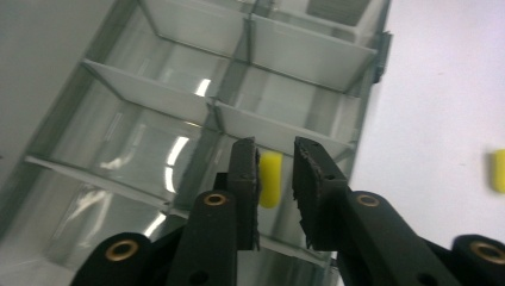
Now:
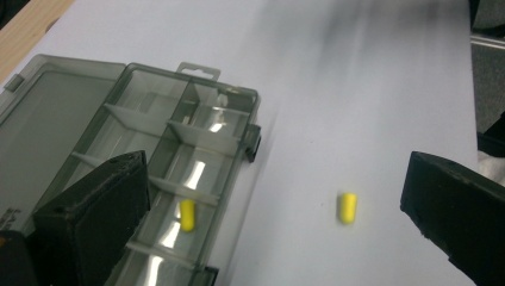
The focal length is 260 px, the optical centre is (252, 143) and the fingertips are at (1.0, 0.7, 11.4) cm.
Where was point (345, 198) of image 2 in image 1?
[500, 159]
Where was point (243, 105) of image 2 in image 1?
[349, 9]
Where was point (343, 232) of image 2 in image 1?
[496, 204]
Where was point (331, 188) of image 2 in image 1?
[474, 143]
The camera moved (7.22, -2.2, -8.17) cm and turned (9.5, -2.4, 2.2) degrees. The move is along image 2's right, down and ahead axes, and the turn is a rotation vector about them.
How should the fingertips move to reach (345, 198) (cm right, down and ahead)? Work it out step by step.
Match in image 1: (500, 159)
Lens distortion: small
Corrected for the turn = (500, 159) rotated by (-9.5, 2.4, -2.2) degrees = (529, 194)
Disparity in x = 529 - 345 = 184 px
Pixels from centre = 529 - 252 = 277 px
Depth = (focal length × move right - pixels from centre × move ahead) / disparity = (260 × 7.22 - 277 × (-8.17)) / 184 = (1877.2 - (-2263.09)) / 184 = 4140.29 / 184 = 22.5 cm
Right of the camera = (x - centre x) × depth / focal length = (345 - 252) × 22.5 / 260 = 8.0 cm
Down from the camera = (y - centre y) × depth / focal length = (198 - 143) × 22.5 / 260 = 4.8 cm
From the fingertips = (right, down, depth) - fingertips = (8.0, 4.8, 22.5) - (1.0, 0.7, 11.4) = (7.0, 4.1, 11.1) cm
Between the fingers? no
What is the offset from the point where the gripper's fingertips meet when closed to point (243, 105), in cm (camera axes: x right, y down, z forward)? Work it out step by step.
Match in image 1: (349, 9)
Lens distortion: small
Corrected for the turn = (349, 9) rotated by (-9.5, 2.4, -2.2) degrees = (350, 55)
Disparity in x = 350 - 243 = 107 px
Pixels from centre = 350 - 252 = 98 px
Depth = (focal length × move right - pixels from centre × move ahead) / disparity = (260 × 7.22 - 98 × (-8.17)) / 107 = (1877.2 - (-800.66)) / 107 = 2677.86 / 107 = 25.0 cm
Right of the camera = (x - centre x) × depth / focal length = (243 - 252) × 25.0 / 260 = -0.9 cm
Down from the camera = (y - centre y) × depth / focal length = (105 - 143) × 25.0 / 260 = -3.7 cm
From the fingertips = (right, down, depth) - fingertips = (-0.9, -3.7, 25.0) - (1.0, 0.7, 11.4) = (-1.9, -4.4, 13.6) cm
Between the fingers? no
